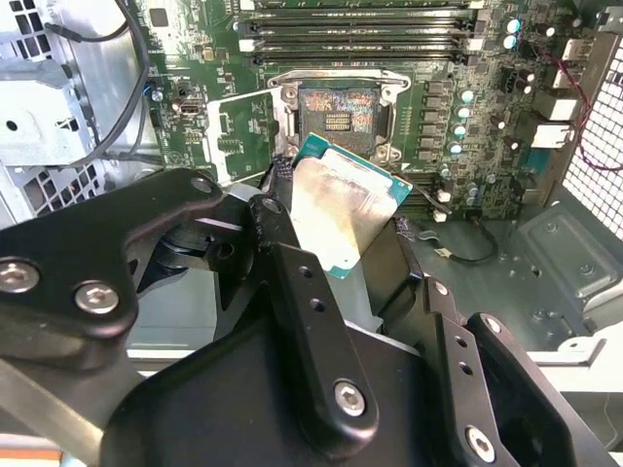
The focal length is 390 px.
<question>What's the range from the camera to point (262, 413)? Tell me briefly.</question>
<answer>The distance between the lens and point (262, 413) is 6.1 centimeters.</answer>
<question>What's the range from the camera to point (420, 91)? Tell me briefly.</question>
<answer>The distance between the lens and point (420, 91) is 28.0 centimeters.</answer>
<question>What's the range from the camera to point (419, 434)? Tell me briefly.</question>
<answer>The distance between the lens and point (419, 434) is 7.0 centimeters.</answer>
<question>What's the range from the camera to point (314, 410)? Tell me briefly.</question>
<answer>The distance between the lens and point (314, 410) is 6.0 centimeters.</answer>
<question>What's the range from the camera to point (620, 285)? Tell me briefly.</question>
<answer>The distance between the lens and point (620, 285) is 20.9 centimeters.</answer>
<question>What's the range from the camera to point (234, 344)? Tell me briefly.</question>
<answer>The distance between the lens and point (234, 344) is 7.0 centimeters.</answer>
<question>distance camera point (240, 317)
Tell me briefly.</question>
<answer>Along the camera's viewing axis, point (240, 317) is 9.6 centimeters out.</answer>
